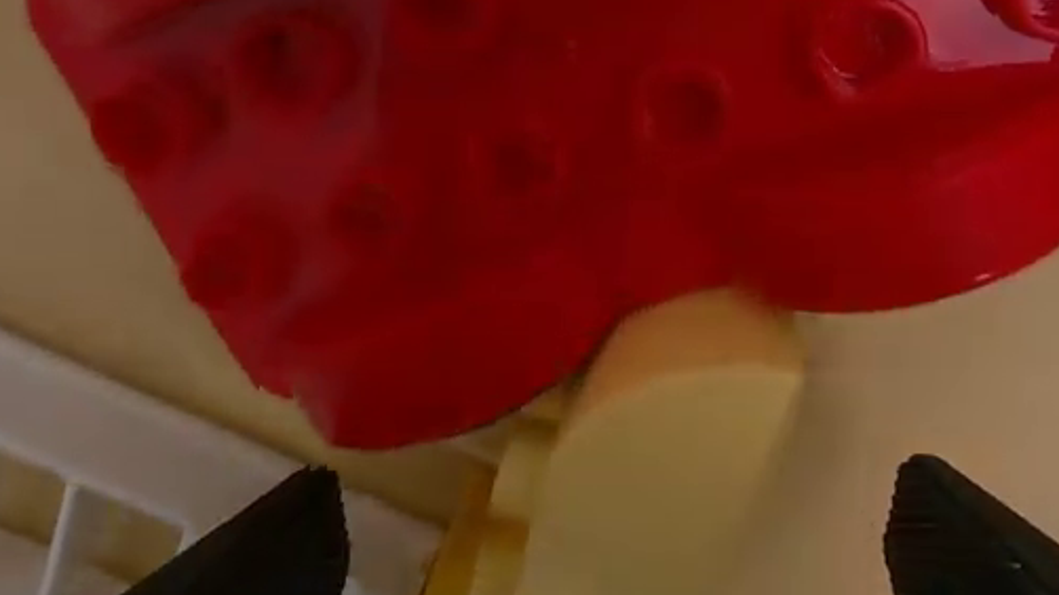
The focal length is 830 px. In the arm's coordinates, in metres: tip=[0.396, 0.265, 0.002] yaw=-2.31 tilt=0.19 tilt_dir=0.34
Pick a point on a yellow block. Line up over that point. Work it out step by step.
Yellow block: at (640, 536)
Spot straight below the gripper: (619, 507)
Error right in the picture ≈ 0.004 m
Error up in the picture ≈ 0.005 m, ignoring height (the point only appears below the landing spot because of the viewpoint)
Picture right, in the arm's axes = (cos(yaw), sin(yaw)) = (cos(-2.31), sin(-2.31)) = (-0.674, -0.739)
Picture up, in the arm's axes = (-sin(yaw), cos(yaw)) = (0.739, -0.674)
Move = error right × picture right + error up × picture up = 0.004 × (-0.674, -0.739) + 0.005 × (0.739, -0.674) = (0.001, -0.006) m
Target = tip + move = (0.396, 0.265) + (0.001, -0.006) = (0.397, 0.259) m
Length of the move = √(0.001² + (-0.006)²) = 0.006 m
Lined up to begin with (within 0.02 m)? 0.006 < 0.02, so yes
